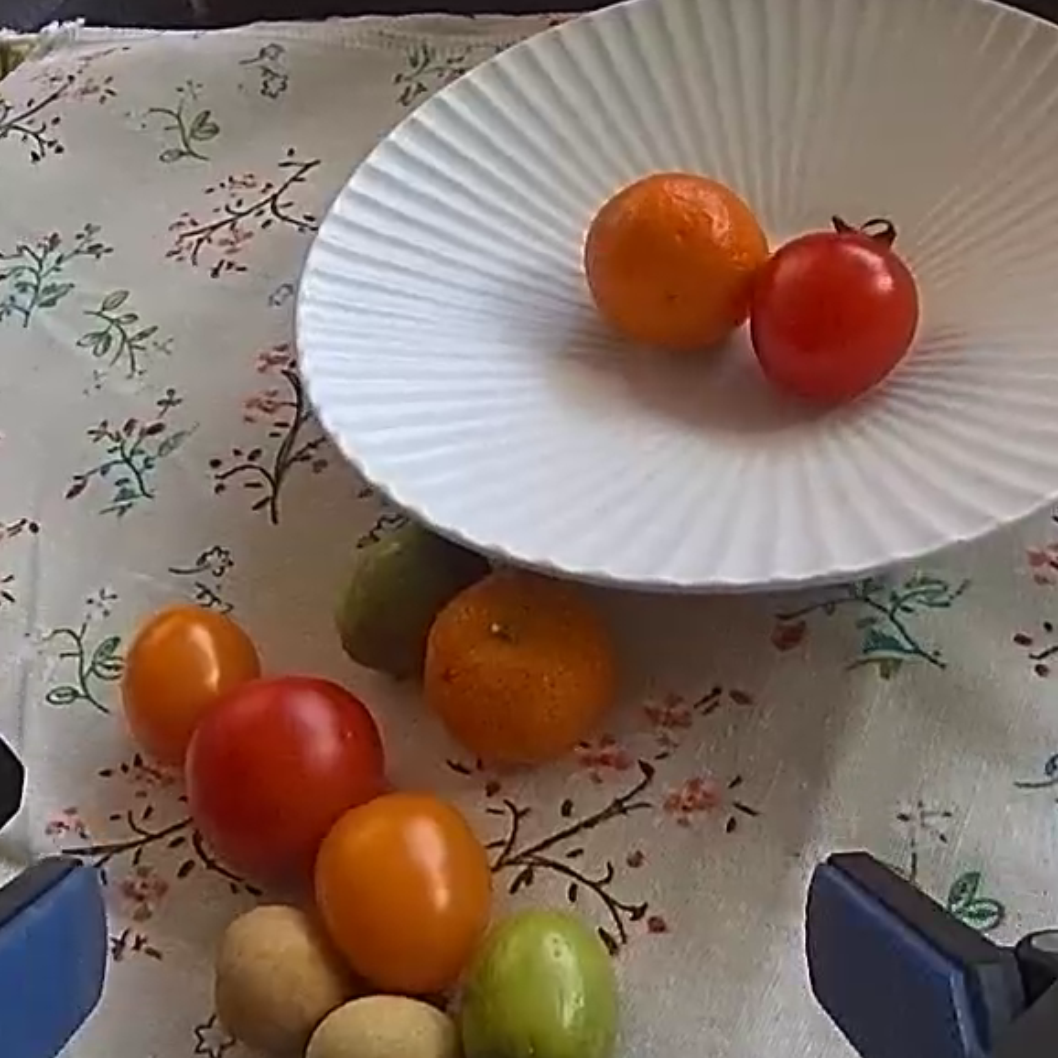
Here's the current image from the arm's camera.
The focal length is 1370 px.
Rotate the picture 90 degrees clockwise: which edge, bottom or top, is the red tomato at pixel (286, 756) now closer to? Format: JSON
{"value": "top"}
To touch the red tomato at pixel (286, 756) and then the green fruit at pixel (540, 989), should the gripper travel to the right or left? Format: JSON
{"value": "right"}
